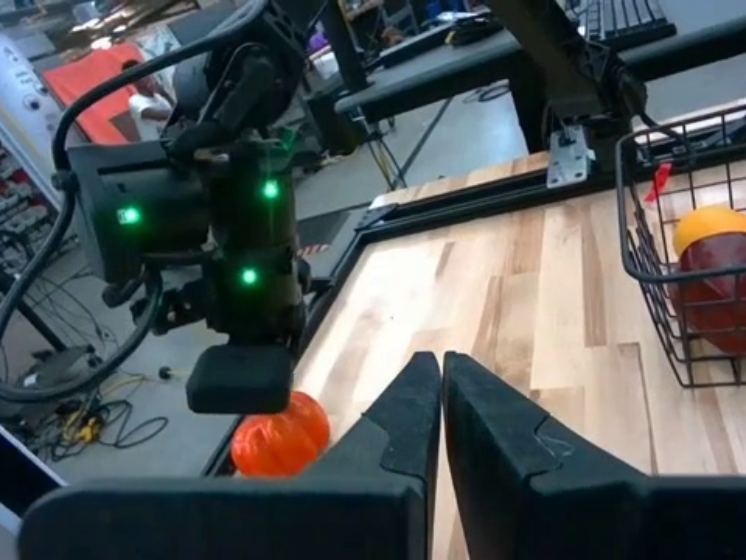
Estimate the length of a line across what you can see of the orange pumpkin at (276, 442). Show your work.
Actual size ≈ 7.6 cm
Edge pixels: (237, 464), (326, 416)
Size in the image = √((326 − 237)² + (464 − 416)²) = 101 px
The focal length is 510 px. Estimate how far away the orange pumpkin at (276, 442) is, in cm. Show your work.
Distance = focal length × actual size / size in the image = 510 × 7.6 / 101 = 38.4 cm
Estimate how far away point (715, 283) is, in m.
0.319
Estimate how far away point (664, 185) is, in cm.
57.0
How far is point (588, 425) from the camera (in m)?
0.367
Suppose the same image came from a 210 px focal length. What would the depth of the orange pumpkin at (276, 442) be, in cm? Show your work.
Distance = focal length × actual size / size in the image = 210 × 7.6 / 101 = 15.8 cm
